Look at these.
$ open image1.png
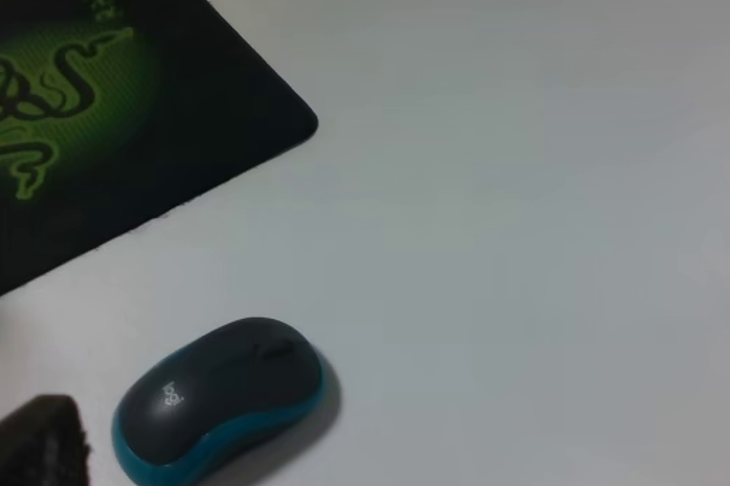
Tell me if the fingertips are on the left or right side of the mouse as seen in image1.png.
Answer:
Right.
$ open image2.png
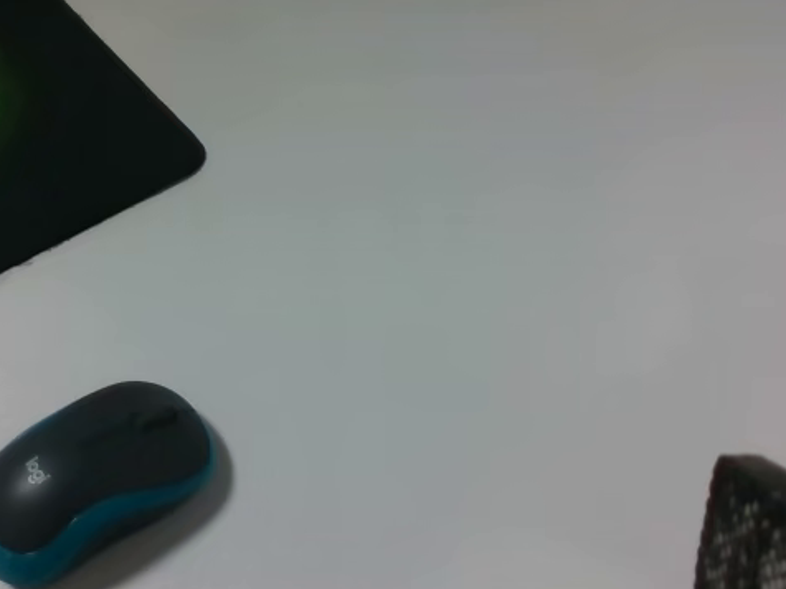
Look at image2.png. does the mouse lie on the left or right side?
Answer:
Left.
